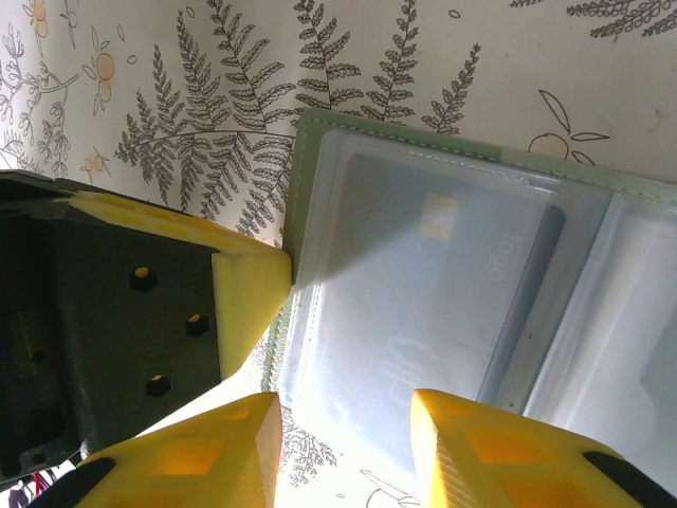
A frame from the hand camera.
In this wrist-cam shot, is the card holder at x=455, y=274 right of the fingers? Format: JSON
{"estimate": true}
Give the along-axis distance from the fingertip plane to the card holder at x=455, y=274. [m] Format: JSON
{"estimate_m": 0.019}
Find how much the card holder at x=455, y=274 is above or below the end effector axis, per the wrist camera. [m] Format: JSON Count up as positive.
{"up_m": 0.025}
